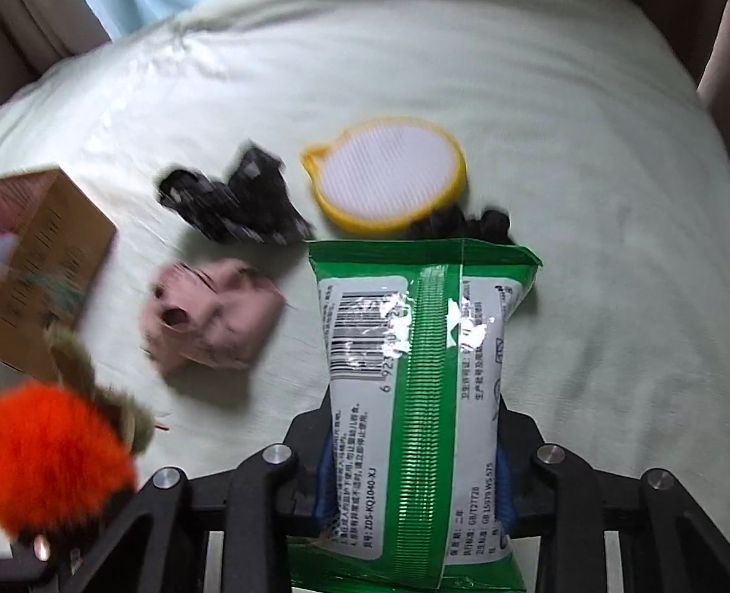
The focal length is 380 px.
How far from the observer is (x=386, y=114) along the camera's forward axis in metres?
0.300

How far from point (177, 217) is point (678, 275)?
39.5 centimetres

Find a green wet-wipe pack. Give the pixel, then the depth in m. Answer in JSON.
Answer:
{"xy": [419, 409], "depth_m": 0.091}

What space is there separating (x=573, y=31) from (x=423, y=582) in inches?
20.01

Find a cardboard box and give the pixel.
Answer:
(35, 268)

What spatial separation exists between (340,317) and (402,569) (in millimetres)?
72

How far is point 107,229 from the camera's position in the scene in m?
0.293

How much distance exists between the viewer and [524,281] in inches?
4.17

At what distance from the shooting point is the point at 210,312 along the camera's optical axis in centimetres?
21.0

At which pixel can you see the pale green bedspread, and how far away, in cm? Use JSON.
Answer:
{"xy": [594, 127], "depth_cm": 25.4}

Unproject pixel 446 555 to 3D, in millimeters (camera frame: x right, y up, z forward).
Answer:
(18, -65, 76)

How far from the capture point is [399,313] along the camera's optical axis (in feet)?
0.341

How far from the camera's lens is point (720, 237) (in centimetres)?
19.0

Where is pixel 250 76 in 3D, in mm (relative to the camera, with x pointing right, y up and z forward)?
(-143, 256, 377)

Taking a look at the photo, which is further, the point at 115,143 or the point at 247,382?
the point at 115,143

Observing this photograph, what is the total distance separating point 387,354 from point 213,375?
0.170 metres

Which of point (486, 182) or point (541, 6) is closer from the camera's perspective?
point (486, 182)

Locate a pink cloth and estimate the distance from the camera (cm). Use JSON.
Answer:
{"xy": [213, 317], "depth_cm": 21.1}

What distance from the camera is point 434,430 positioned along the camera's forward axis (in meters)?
0.088

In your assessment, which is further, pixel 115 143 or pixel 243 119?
pixel 115 143

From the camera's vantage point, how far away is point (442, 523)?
78 millimetres
